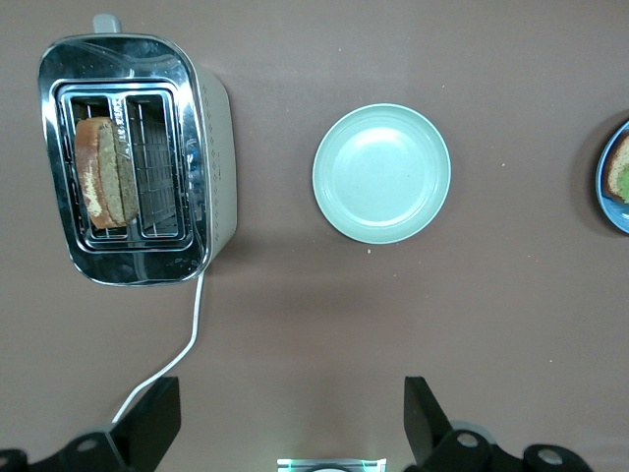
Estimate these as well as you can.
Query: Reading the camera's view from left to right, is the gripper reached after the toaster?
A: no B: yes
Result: B
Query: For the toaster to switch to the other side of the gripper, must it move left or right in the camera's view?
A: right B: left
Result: A
